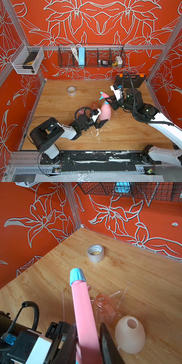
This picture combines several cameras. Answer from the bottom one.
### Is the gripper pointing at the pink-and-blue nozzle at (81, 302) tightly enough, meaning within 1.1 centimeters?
no

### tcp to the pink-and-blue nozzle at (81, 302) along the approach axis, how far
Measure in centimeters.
Around 0.6 centimeters forward.

